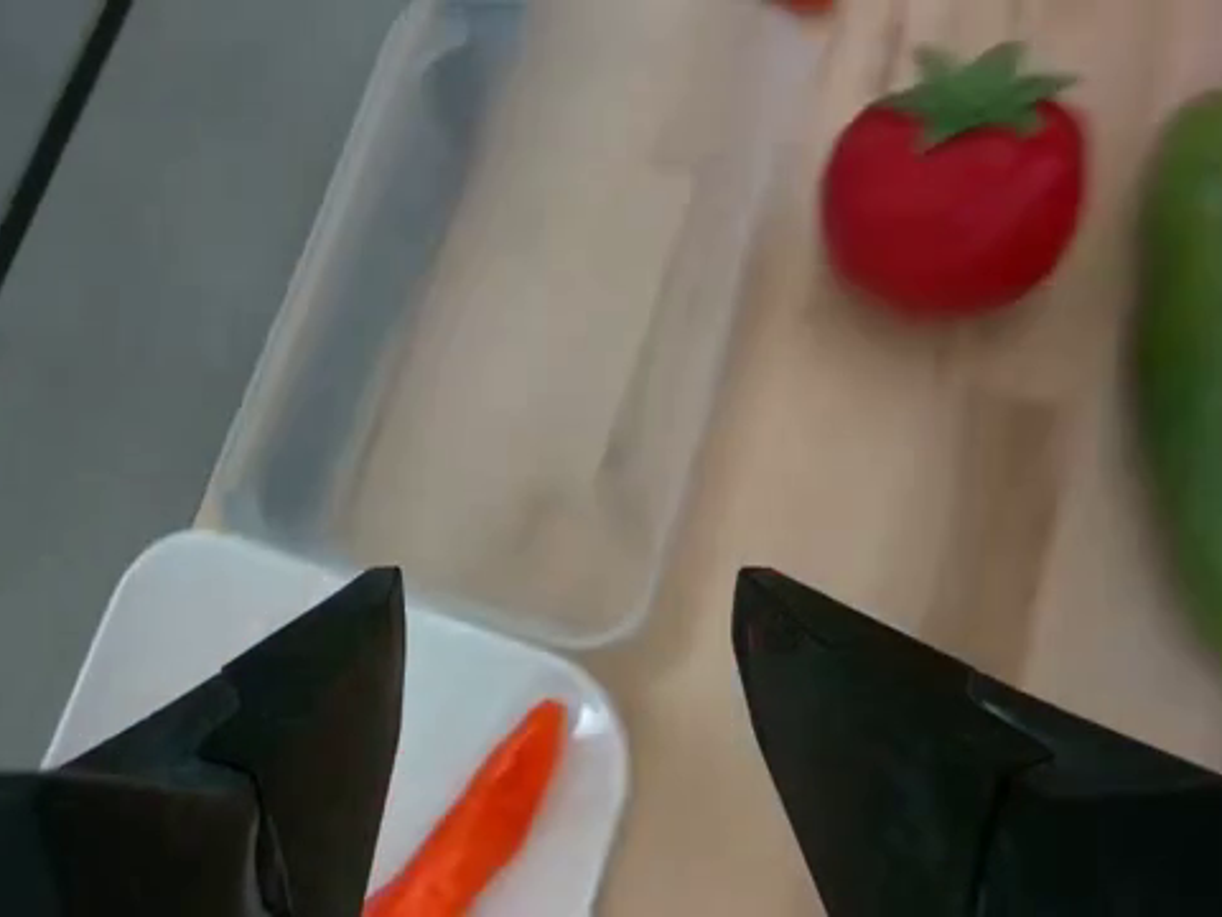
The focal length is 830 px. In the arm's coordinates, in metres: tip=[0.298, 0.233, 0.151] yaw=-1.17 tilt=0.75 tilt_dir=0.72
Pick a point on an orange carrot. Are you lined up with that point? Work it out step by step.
Orange carrot: pixel (477, 839)
Spot straight below the gripper: (673, 700)
Offset right in the image ≈ -0.058 m
Offset up in the image ≈ -0.039 m
Image right, in the arm's axes = (cos(yaw), sin(yaw)) = (cos(-1.17), sin(-1.17)) = (0.390, -0.921)
Image up, in the arm's axes = (-sin(yaw), cos(yaw)) = (0.921, 0.390)
Move = offset right * image right + offset up * image up = -0.058 * (0.390, -0.921) + (-0.039) * (0.921, 0.390) = (-0.059, 0.038) m
New position = tip + move = (0.298, 0.233) + (-0.059, 0.038) = (0.239, 0.271) m
Length of the move = sqrt((-0.059)^2 + 0.038^2) = 0.070 m
Lined up (within 0.02 m)? 0.070 >= 0.02, so no
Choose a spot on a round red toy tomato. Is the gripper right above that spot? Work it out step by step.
Round red toy tomato: pixel (953, 192)
Spot straight below the gripper: (673, 700)
Offset right in the image ≈ 0.084 m
Offset up in the image ≈ 0.116 m
Image right, in the arm's axes = (cos(yaw), sin(yaw)) = (cos(-1.17), sin(-1.17)) = (0.390, -0.921)
Image up, in the arm's axes = (-sin(yaw), cos(yaw)) = (0.921, 0.390)
Move = offset right * image right + offset up * image up = 0.084 * (0.390, -0.921) + 0.116 * (0.921, 0.390) = (0.140, -0.032) m
New position = tip + move = (0.298, 0.233) + (0.140, -0.032) = (0.438, 0.201) m
Length of the move = sqrt(0.140^2 + (-0.032)^2) = 0.144 m
Lined up (within 0.02 m)? 0.144 >= 0.02, so no
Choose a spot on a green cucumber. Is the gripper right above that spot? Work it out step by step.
Green cucumber: pixel (1218, 322)
Spot straight below the gripper: (673, 700)
Offset right in the image ≈ 0.143 m
Offset up in the image ≈ 0.084 m
Image right, in the arm's axes = (cos(yaw), sin(yaw)) = (cos(-1.17), sin(-1.17)) = (0.390, -0.921)
Image up, in the arm's axes = (-sin(yaw), cos(yaw)) = (0.921, 0.390)
Move = offset right * image right + offset up * image up = 0.143 * (0.390, -0.921) + 0.084 * (0.921, 0.390) = (0.133, -0.099) m
New position = tip + move = (0.298, 0.233) + (0.133, -0.099) = (0.431, 0.134) m
Length of the move = sqrt(0.133^2 + (-0.099)^2) = 0.166 m
Lined up (within 0.02 m)? 0.166 >= 0.02, so no
